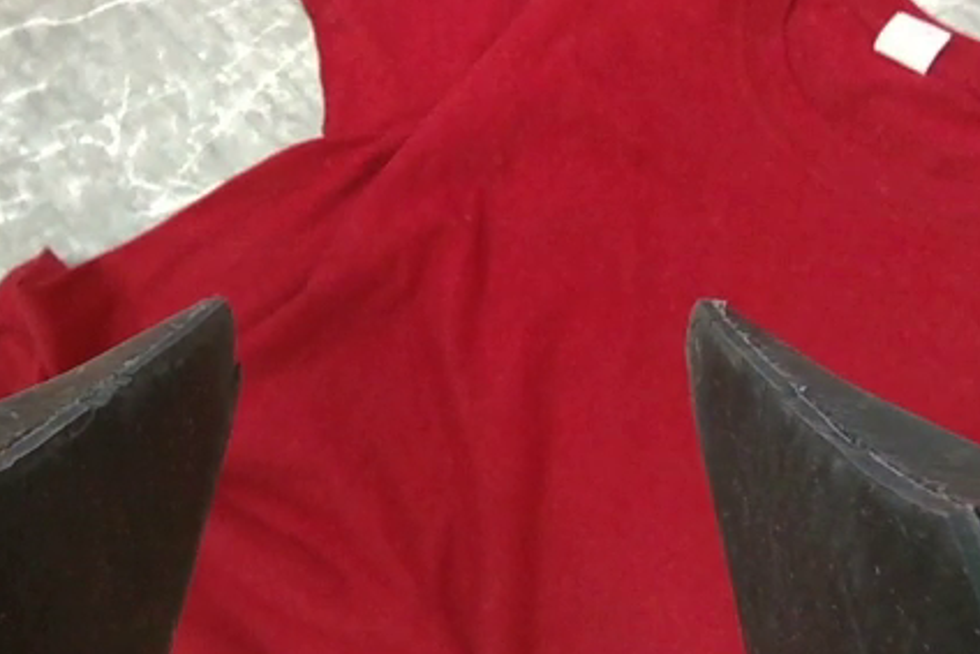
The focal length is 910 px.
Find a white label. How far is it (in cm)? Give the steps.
Pixel: (907, 42)
Edge pixels: (884, 28), (938, 54)
Apparent size = sqrt((938 - 884)^2 + (54 - 28)^2) = 60 px
Physical size: about 2.6 cm
Depth = focal length * physical size / apparent size = 910 * 2.6 / 60 = 39.4 cm
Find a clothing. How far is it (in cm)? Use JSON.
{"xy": [615, 102], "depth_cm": 42.4}
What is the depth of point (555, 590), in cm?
37.0
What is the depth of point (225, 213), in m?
0.454
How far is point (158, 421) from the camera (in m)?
0.115
